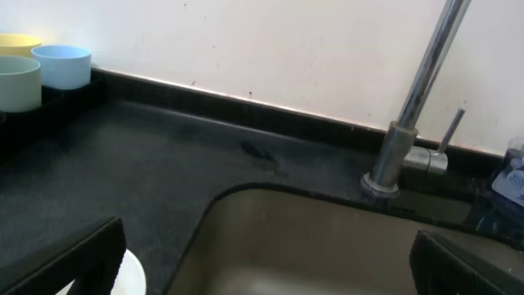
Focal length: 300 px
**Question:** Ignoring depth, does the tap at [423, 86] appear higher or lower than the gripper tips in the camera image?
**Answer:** higher

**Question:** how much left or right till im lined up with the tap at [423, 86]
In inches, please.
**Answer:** right 7.0in

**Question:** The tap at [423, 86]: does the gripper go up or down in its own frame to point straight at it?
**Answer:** down

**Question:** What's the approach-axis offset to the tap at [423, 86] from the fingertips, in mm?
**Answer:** 265mm

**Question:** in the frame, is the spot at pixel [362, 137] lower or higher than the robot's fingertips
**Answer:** higher

